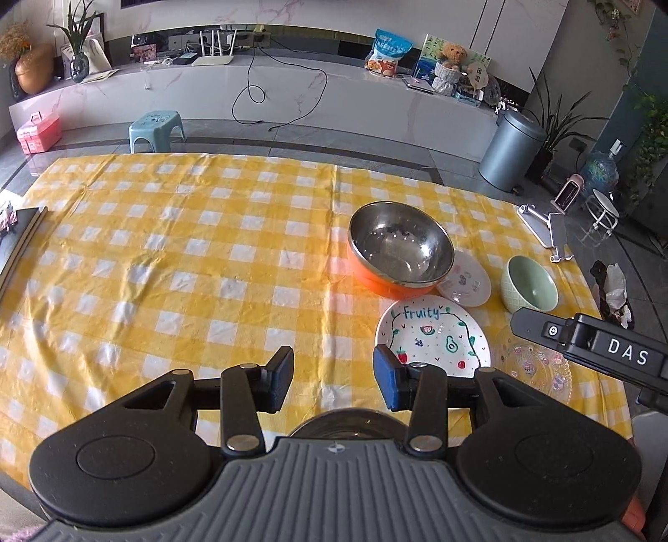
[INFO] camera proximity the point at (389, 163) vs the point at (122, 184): point at (122, 184)
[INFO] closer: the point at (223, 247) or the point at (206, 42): point at (223, 247)
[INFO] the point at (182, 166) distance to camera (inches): 19
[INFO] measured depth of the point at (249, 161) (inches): 20
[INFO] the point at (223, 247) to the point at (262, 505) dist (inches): 15
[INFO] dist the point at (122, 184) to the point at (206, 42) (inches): 53
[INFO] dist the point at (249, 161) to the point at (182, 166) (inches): 5
